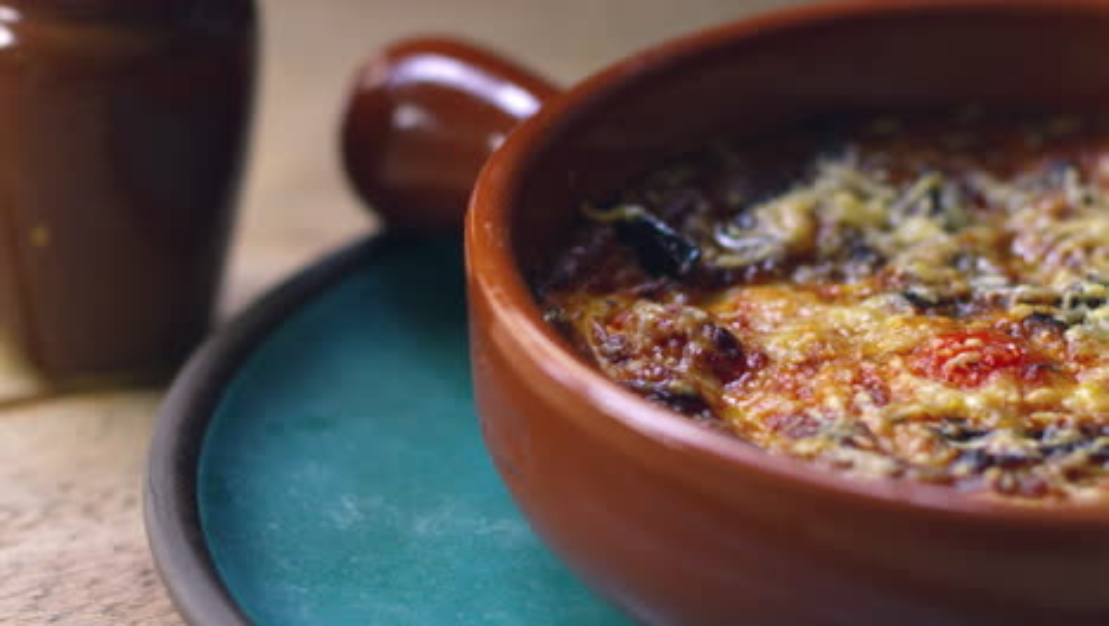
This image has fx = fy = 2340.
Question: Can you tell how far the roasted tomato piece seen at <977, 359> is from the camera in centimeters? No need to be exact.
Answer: Around 37 cm

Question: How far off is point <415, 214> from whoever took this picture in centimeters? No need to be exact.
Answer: Around 48 cm

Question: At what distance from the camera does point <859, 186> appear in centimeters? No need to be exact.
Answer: Around 44 cm

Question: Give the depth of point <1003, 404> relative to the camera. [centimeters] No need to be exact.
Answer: Around 36 cm

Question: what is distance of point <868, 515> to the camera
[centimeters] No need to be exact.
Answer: Around 32 cm

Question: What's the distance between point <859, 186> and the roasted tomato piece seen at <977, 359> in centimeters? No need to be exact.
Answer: Around 8 cm

